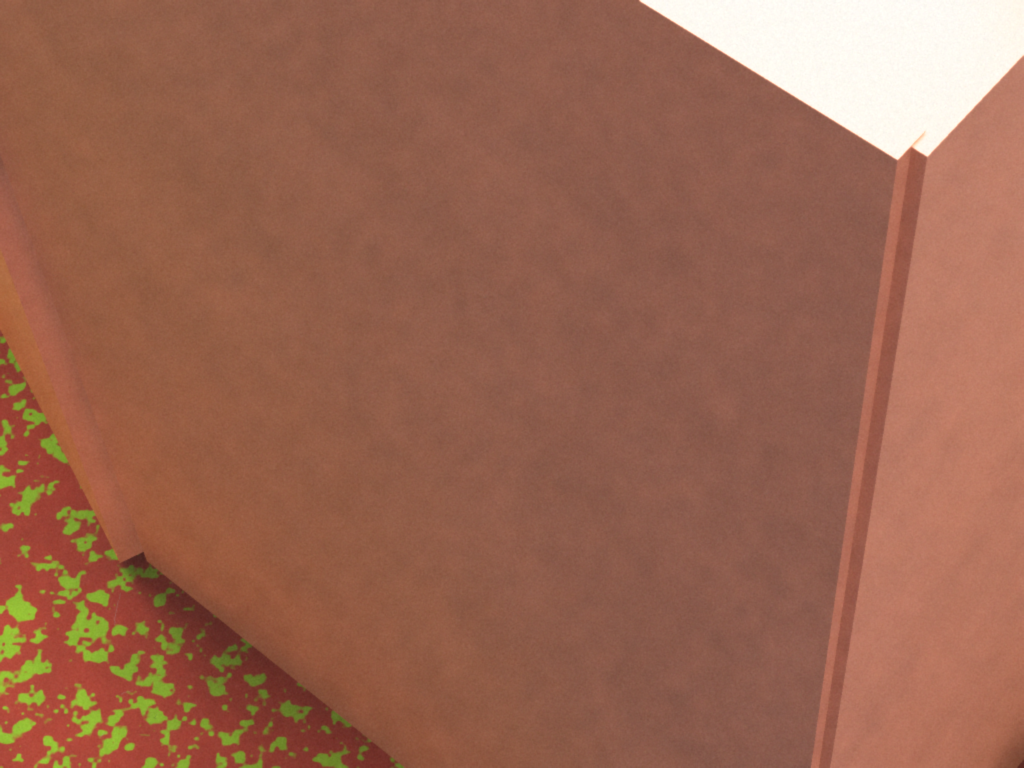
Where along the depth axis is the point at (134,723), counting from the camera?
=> 98.6 cm
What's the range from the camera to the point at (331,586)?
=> 87.0 cm
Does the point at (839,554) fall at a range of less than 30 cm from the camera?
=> no
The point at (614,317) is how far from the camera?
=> 57.0 cm
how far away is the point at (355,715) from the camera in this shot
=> 96.7 cm
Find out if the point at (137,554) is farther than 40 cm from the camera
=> yes
